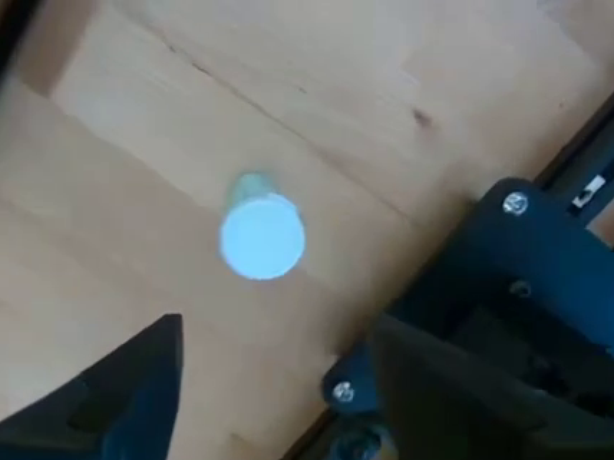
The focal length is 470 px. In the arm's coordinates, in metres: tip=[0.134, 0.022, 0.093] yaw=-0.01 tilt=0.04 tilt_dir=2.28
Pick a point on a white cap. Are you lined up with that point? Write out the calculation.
White cap: at (261, 231)
Spot straight below the gripper: (275, 272)
Gap right in the picture ~ -0.004 m
Gap up in the picture ~ 0.013 m
Picture right, in the arm's axes = (cos(yaw), sin(yaw)) = (cos(-0.01), sin(-0.01)) = (1.000, -0.010)
Picture up, in the arm's axes = (-sin(yaw), cos(yaw)) = (0.010, 1.000)
Move = gap right * picture right + gap up * picture up = -0.004 * (1.000, -0.010) + 0.013 * (0.010, 1.000) = (-0.004, 0.013) m
New position = tip + move = (0.134, 0.022) + (-0.004, 0.013) = (0.130, 0.035) m
Length of the move = sqrt((-0.004)**2 + 0.013**2) = 0.014 m
Lined up (within 0.02 m)? 0.014 < 0.02, so yes
